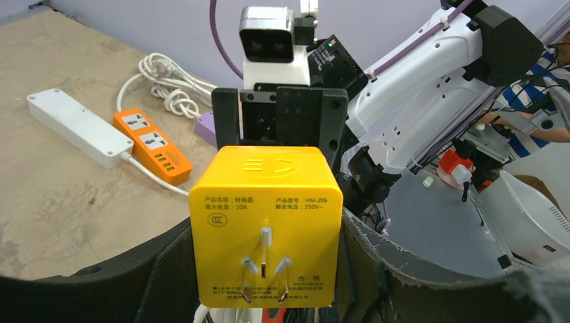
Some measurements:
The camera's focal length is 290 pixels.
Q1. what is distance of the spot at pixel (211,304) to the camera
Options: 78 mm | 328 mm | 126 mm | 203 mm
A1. 126 mm

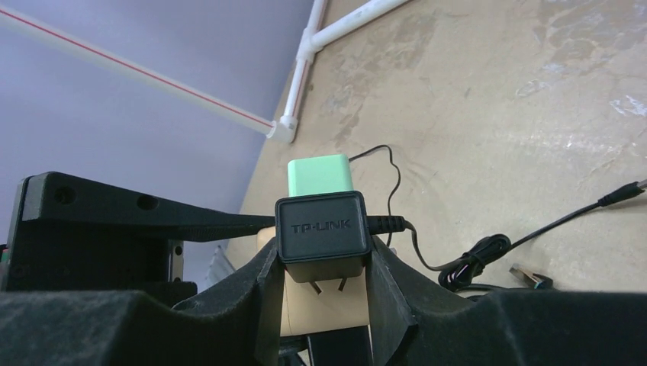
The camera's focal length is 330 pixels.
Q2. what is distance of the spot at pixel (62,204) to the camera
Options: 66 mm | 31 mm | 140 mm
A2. 140 mm

